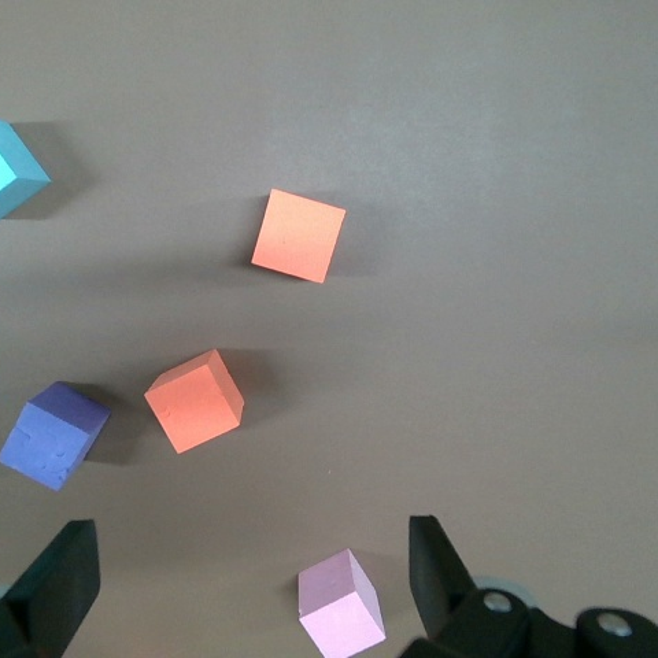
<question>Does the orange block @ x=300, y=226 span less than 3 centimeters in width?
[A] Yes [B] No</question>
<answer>[B] No</answer>
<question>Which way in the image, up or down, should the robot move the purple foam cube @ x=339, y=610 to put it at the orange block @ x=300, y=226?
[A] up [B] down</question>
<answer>[A] up</answer>
